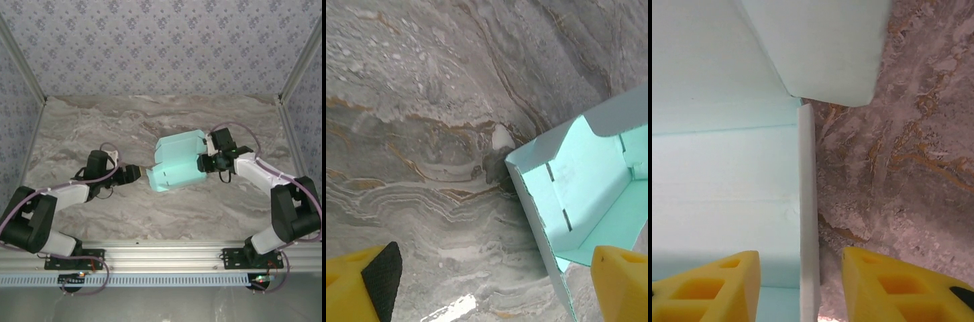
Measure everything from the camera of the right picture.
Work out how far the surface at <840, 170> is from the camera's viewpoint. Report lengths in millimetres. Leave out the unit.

157

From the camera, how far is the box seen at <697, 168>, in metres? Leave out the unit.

0.169

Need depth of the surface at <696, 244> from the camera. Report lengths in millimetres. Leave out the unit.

167

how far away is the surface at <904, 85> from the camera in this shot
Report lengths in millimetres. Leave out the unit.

154

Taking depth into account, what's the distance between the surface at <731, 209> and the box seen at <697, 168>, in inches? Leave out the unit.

1.4

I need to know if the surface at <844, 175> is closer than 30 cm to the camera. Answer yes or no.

Yes.

